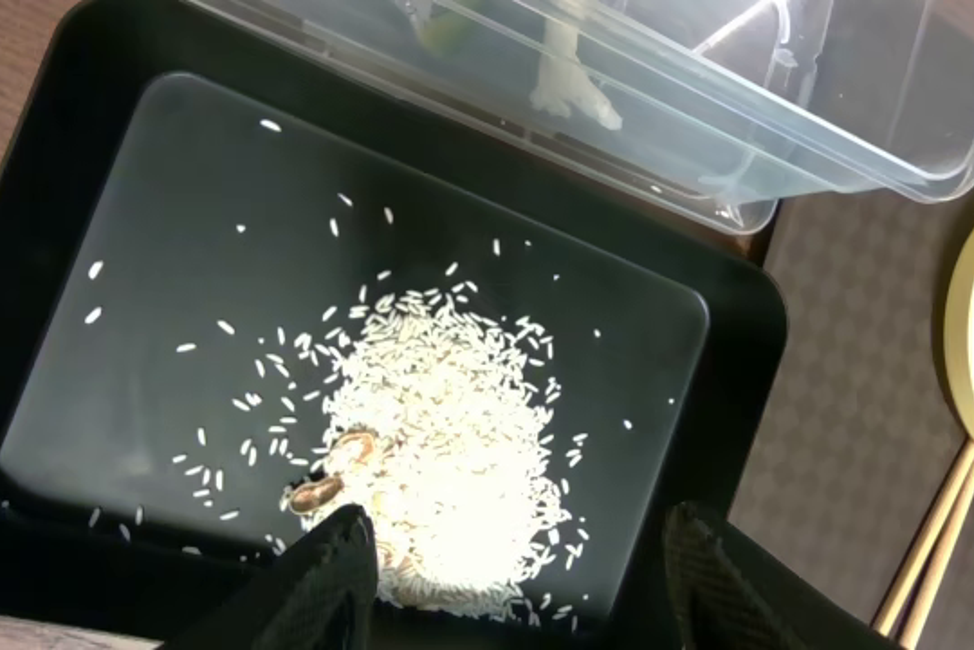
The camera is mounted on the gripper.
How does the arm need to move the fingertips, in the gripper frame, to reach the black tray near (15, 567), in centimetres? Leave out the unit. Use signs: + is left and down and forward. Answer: [+15.7, +7.7, +6.0]
